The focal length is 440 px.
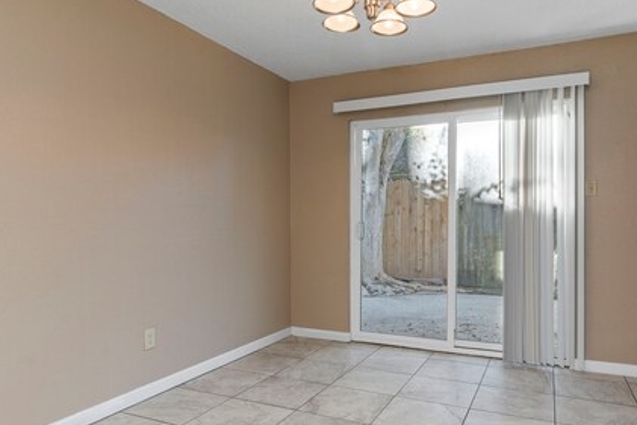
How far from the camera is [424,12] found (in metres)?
2.08

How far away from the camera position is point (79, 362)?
2.46 m

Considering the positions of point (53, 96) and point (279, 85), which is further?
point (279, 85)

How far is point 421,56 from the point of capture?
375 centimetres

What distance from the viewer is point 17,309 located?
2.19 metres

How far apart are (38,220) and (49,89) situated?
2.24 ft

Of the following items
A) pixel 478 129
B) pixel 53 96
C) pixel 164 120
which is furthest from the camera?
pixel 478 129

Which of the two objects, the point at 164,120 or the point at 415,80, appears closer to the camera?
the point at 164,120

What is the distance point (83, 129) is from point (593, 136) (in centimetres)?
348

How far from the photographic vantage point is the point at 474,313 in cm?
375

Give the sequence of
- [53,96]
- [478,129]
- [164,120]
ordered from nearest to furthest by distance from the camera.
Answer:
[53,96] → [164,120] → [478,129]

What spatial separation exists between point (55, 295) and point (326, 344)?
2.43 metres

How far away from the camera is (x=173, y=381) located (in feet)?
9.98

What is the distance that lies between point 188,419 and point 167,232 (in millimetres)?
1215

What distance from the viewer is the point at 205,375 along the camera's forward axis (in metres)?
3.27

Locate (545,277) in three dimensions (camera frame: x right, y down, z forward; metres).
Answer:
(1.77, 0.51, 3.35)

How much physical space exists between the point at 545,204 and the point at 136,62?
10.1ft

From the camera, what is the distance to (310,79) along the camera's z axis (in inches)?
173

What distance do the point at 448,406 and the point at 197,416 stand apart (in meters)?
1.53

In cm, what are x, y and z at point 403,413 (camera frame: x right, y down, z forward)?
(51, 121, 257)

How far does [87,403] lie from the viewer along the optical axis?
2494 millimetres

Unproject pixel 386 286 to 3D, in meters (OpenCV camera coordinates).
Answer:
(0.65, 0.71, 4.15)
